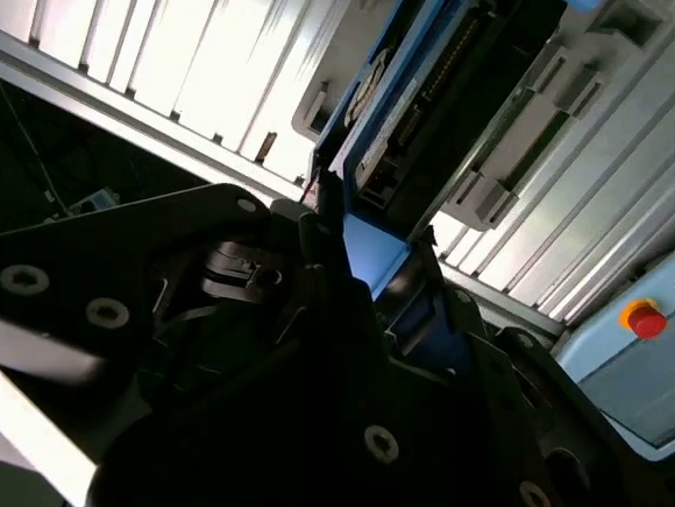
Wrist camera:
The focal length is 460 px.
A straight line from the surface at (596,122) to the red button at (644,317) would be 18.3 cm long.
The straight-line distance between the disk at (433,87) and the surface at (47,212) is 144.4 cm.
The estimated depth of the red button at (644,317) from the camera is 42.0 cm.
